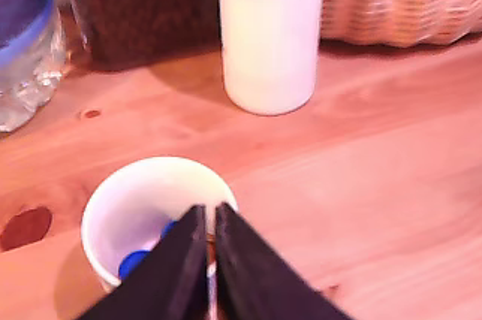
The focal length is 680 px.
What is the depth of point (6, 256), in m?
0.448
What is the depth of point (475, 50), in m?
0.539
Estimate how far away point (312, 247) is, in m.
0.432
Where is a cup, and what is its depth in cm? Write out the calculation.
Location: (148, 193)
Edges: (84, 246), (216, 174)
Size in pixels = sqrt((216 - 84)^2 + (246 - 174)^2) = 150 px
Physical size: about 8.2 cm
Distance from the camera = focal length * physical size / size in pixels = 680 * 8.2 / 150 = 37.2 cm
